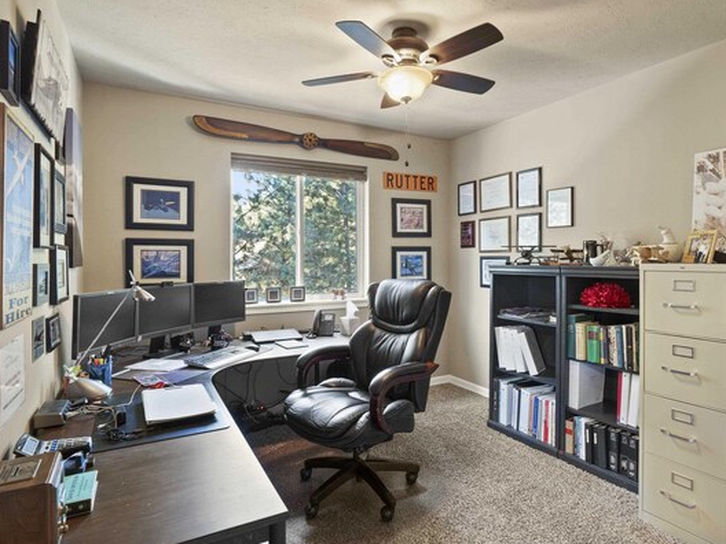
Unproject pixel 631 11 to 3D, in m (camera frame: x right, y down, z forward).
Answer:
(1.28, -1.24, 2.00)

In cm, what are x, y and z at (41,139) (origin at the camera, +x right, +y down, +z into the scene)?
(-120, -50, 172)

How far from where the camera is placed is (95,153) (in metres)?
3.03

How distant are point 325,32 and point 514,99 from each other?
1609 mm

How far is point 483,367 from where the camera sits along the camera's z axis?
13.0 ft

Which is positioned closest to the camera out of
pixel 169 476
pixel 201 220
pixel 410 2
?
pixel 169 476

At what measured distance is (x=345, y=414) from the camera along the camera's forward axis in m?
2.11

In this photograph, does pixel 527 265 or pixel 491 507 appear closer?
pixel 491 507

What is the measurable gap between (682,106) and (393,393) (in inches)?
92.2

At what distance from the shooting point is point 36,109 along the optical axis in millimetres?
1523

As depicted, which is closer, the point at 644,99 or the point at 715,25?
the point at 715,25

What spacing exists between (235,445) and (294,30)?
6.54ft

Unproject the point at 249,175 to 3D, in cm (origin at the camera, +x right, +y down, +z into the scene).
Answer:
(-91, -79, 359)

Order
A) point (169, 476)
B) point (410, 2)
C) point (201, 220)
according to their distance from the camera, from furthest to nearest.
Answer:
point (201, 220)
point (410, 2)
point (169, 476)

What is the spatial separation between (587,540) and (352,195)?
3.03 meters

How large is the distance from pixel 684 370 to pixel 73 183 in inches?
122

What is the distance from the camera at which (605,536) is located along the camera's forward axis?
1970 mm

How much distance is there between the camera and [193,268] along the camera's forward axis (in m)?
3.32

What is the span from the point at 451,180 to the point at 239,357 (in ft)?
9.00

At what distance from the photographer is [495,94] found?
308 cm

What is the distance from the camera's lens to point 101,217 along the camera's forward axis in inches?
120

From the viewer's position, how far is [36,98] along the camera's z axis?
1.51 meters

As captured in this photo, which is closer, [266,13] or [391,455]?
[266,13]
